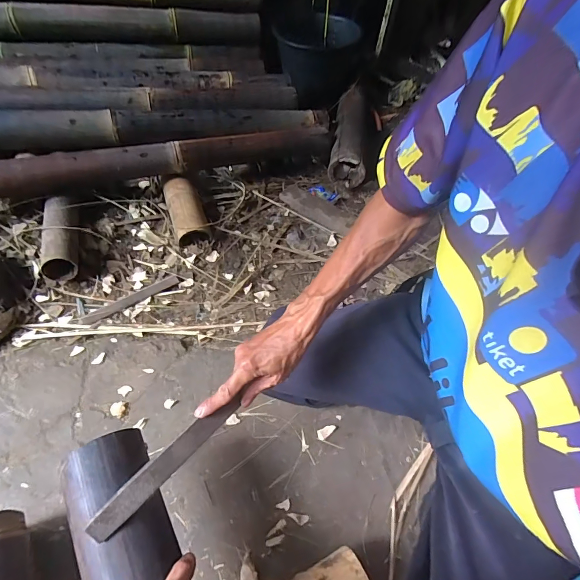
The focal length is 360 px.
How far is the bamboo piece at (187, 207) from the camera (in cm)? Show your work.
Edges: (176, 176), (195, 241)
Physical size ≈ 16.0 cm
Apparent size = sqrt((195 - 176)^2 + (241 - 176)^2) = 68 px
Distance from the camera = focal length * physical size / apparent size = 360 * 16.0 / 68 = 84.7 cm
